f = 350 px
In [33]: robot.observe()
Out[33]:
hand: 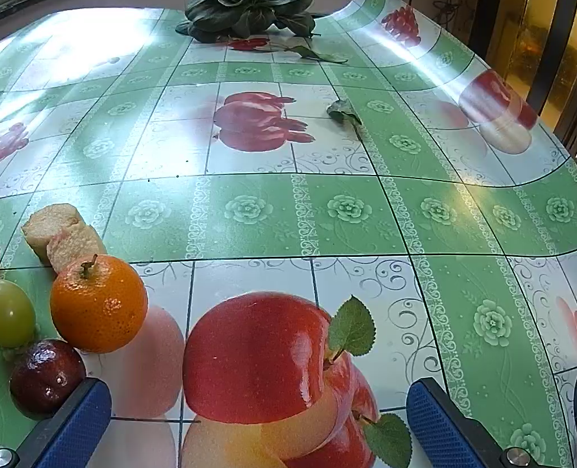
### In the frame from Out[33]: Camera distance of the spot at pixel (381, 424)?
Roughly 102 mm

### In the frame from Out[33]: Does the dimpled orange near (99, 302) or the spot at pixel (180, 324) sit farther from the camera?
The spot at pixel (180, 324)

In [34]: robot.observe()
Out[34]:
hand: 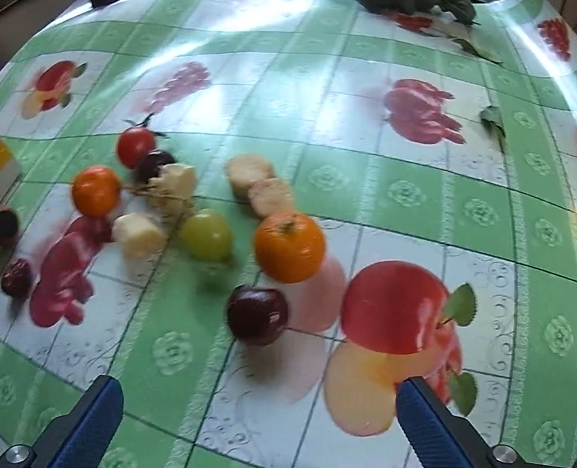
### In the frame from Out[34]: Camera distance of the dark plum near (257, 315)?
Roughly 151 mm

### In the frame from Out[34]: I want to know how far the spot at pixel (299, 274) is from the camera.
Roughly 164 mm

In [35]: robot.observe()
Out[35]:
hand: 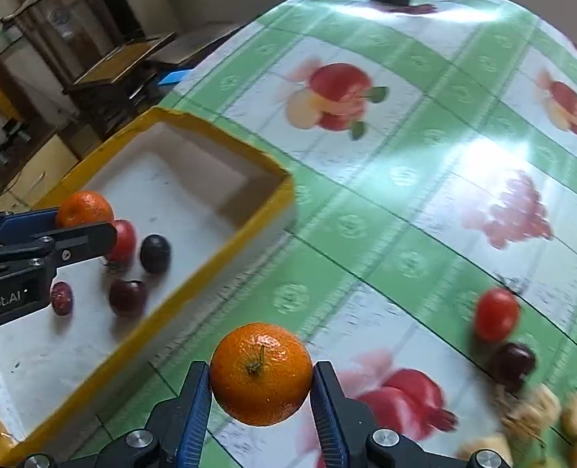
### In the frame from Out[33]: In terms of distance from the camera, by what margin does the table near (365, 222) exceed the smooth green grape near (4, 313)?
Roughly 72 mm

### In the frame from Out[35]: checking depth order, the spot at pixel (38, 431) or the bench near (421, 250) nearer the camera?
The spot at pixel (38, 431)

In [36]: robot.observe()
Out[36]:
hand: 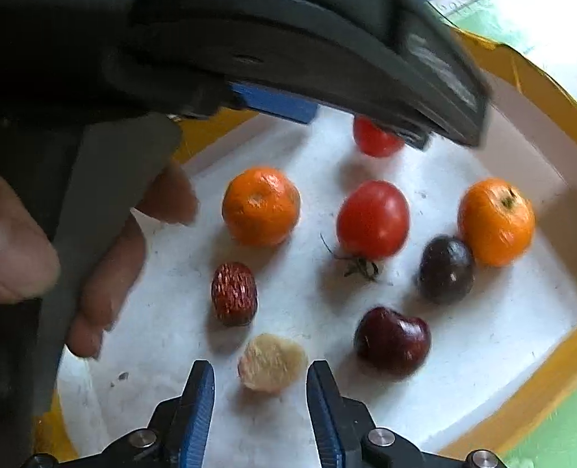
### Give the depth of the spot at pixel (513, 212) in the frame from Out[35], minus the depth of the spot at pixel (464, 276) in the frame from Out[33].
85 mm

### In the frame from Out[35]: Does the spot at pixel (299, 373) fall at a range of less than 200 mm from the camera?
Yes

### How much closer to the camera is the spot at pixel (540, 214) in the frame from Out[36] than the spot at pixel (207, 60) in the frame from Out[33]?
186 mm

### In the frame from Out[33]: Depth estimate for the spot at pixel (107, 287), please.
Roughly 101 mm

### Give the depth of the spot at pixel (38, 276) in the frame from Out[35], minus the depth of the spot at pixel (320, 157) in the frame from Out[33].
-100 mm

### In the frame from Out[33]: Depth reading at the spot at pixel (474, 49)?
Roughly 1170 mm

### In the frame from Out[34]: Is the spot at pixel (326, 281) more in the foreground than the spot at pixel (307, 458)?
No

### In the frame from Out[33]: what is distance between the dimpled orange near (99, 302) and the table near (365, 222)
Roughly 124 mm

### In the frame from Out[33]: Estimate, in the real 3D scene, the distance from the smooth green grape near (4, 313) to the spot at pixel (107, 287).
Roughly 50 mm

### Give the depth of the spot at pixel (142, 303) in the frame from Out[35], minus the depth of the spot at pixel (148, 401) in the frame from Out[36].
75 mm

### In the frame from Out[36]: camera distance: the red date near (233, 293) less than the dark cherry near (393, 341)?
No

